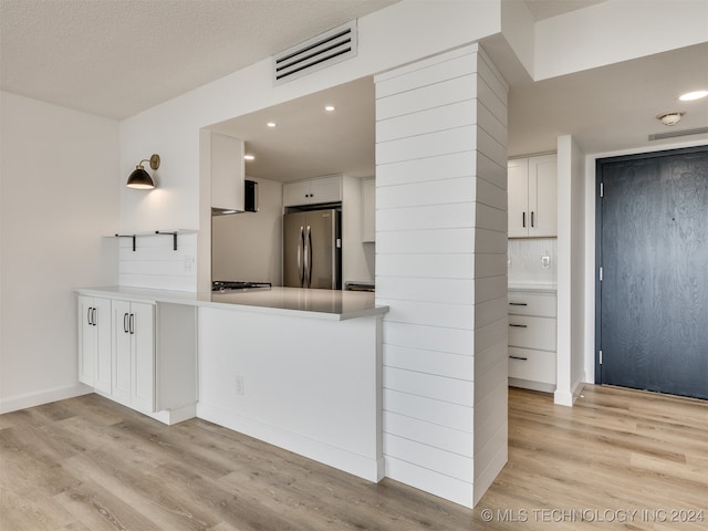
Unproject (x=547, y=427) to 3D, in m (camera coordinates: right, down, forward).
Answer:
(1.32, 1.11, 2.97)

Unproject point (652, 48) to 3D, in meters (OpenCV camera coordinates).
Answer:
(1.42, -1.03, 2.07)

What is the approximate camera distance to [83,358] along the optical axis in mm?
3564

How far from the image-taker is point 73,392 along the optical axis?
361 cm

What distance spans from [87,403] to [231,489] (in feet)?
6.53

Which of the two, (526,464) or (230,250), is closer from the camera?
(526,464)

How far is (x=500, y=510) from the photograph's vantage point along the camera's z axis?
197 cm

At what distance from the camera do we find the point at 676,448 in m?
2.66

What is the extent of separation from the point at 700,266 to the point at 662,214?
52 cm

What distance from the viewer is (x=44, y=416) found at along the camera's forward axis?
316 centimetres

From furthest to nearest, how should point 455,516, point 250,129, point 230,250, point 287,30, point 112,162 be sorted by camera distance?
point 230,250
point 112,162
point 250,129
point 287,30
point 455,516

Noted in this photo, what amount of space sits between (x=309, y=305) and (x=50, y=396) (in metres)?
2.61

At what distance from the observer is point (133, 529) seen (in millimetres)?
1836

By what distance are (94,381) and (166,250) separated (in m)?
1.17

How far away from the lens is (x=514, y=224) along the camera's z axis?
4152mm

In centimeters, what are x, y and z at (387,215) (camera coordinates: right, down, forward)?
(17, -26, 223)

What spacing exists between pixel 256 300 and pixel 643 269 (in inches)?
132

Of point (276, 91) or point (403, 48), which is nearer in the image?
point (403, 48)

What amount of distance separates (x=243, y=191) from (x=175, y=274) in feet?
2.79

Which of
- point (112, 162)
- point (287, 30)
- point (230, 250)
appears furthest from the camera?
point (230, 250)

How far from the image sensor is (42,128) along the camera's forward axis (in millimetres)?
3438

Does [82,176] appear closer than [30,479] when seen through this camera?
No

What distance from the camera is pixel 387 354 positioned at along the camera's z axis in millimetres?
2238
